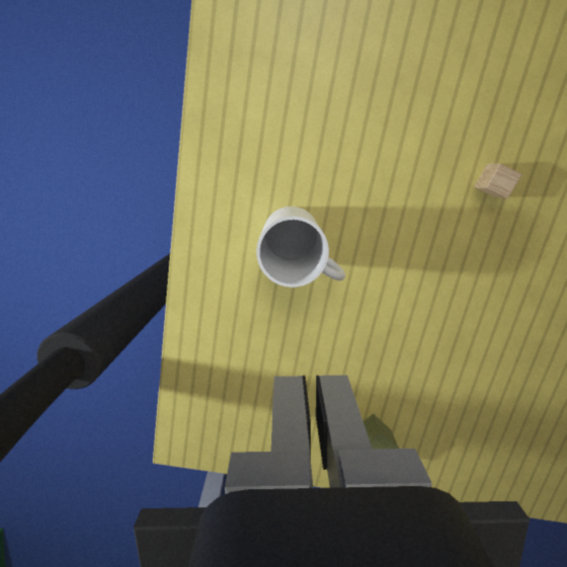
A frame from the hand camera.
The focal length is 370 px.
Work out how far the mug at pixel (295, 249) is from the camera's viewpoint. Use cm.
I'd say 48.3 cm.
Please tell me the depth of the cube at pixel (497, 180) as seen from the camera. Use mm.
431 mm or so.
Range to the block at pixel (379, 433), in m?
I'd estimate 0.520 m.
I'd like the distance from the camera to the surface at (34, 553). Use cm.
The camera is 164.6 cm from the surface at (34, 553).
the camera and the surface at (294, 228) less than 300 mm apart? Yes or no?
No
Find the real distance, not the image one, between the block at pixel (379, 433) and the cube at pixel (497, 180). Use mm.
Roughly 365 mm in a straight line.
